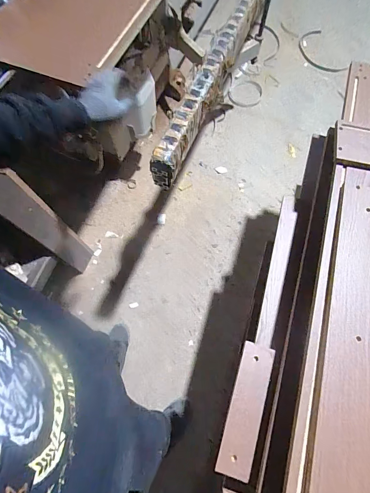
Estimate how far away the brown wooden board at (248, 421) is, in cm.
66.0
